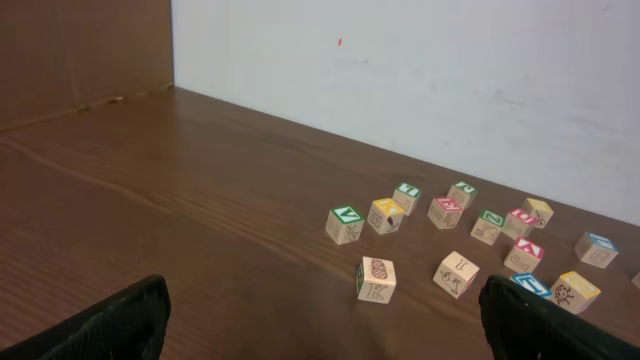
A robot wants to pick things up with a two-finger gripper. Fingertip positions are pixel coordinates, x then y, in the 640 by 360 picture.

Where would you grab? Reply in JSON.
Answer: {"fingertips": [[313, 224], [371, 237]]}

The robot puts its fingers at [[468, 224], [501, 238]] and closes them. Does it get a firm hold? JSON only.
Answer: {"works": true}

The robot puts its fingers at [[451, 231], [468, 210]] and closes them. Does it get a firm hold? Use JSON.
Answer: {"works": false, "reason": "misses"}

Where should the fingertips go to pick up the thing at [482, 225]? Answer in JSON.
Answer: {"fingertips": [[466, 223], [504, 241]]}

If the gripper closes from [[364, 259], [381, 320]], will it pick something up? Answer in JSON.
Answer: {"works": true}

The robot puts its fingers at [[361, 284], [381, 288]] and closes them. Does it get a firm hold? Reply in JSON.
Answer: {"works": false, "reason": "too_narrow"}

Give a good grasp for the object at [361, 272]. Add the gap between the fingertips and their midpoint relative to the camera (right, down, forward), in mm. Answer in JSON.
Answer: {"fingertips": [[345, 283], [397, 290]], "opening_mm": 52, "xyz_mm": [48, 102, 314]}

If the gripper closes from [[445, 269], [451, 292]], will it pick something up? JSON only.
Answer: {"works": false, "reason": "too_narrow"}

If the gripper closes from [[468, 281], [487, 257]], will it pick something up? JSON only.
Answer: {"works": false, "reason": "finger_hits_object"}

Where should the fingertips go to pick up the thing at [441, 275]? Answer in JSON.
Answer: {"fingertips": [[429, 266], [477, 290]]}

